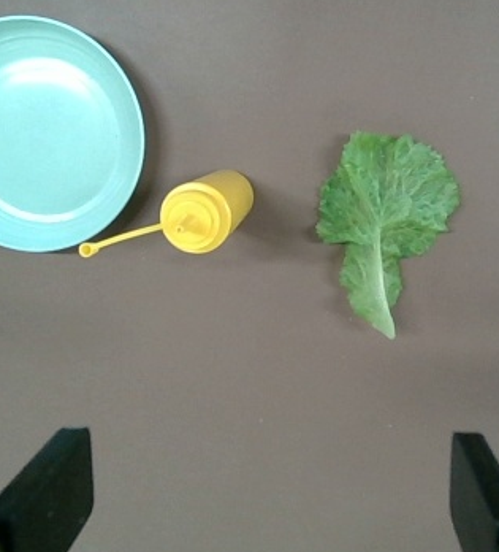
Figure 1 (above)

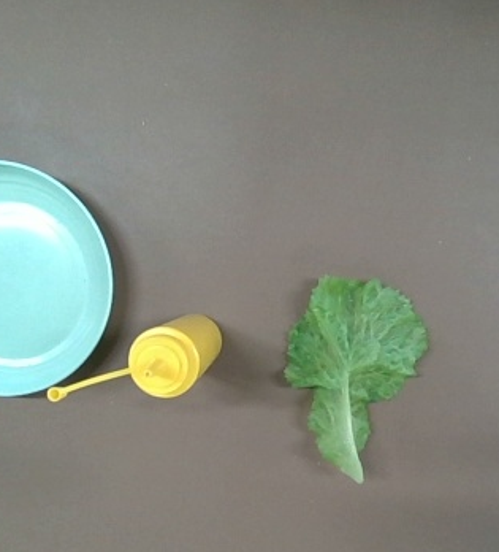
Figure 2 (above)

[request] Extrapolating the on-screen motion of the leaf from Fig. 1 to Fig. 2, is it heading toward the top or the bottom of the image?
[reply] the bottom
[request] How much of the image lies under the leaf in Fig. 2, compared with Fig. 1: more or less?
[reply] less
